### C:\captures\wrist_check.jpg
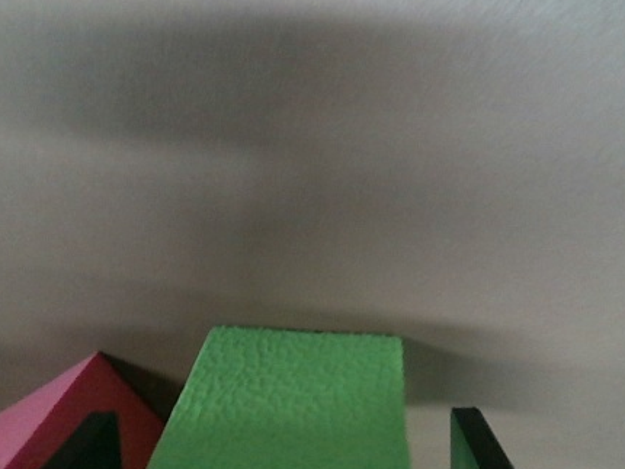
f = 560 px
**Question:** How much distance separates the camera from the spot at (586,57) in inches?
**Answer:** 5.2 inches

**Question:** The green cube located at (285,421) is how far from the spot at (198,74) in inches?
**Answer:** 3.5 inches

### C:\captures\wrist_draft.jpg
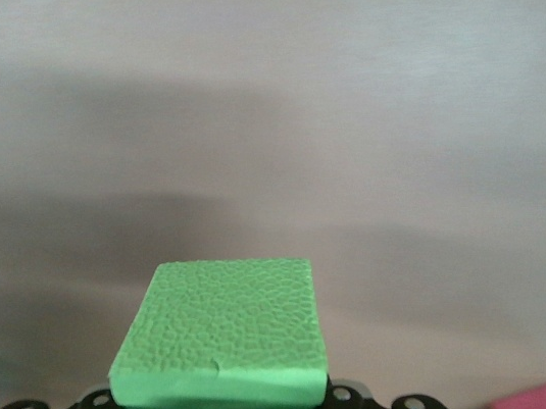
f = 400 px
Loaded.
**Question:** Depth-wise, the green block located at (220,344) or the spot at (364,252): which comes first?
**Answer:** The green block located at (220,344)

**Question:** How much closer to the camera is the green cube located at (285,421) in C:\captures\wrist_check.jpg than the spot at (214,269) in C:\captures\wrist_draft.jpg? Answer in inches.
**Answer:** 0.9 inches

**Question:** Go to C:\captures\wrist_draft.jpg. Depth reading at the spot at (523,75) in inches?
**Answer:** 9.7 inches

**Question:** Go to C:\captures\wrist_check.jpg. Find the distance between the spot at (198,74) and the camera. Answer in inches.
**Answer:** 5.7 inches

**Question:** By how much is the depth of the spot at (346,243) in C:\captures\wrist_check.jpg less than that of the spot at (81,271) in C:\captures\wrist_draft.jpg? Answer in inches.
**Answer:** 5.3 inches

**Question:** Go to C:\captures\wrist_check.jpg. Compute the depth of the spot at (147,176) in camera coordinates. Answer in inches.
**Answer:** 6.2 inches

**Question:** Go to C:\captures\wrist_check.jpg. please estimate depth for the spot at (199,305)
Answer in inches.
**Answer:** 6.7 inches

